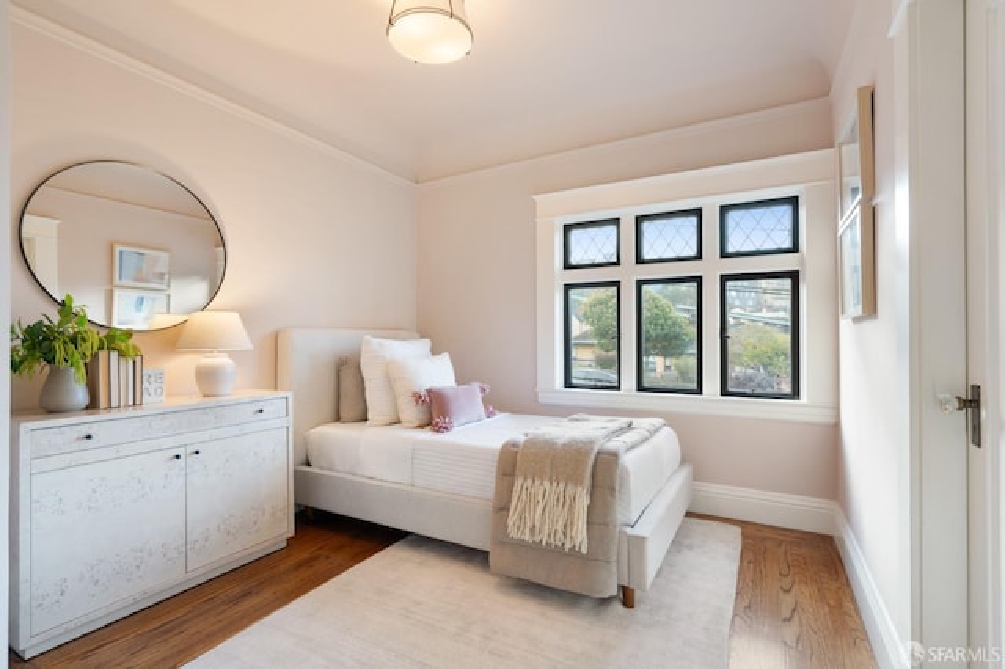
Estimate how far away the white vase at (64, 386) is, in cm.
202.1
